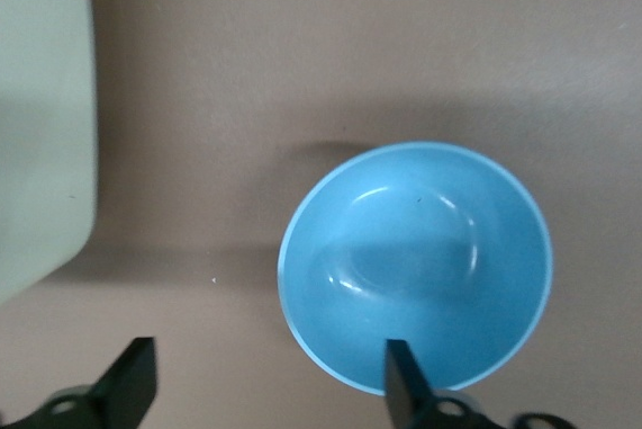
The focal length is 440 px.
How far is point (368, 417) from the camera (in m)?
0.294
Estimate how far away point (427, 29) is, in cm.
24.1
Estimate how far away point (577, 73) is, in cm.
24.4
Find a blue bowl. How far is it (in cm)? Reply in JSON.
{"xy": [417, 244], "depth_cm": 25.5}
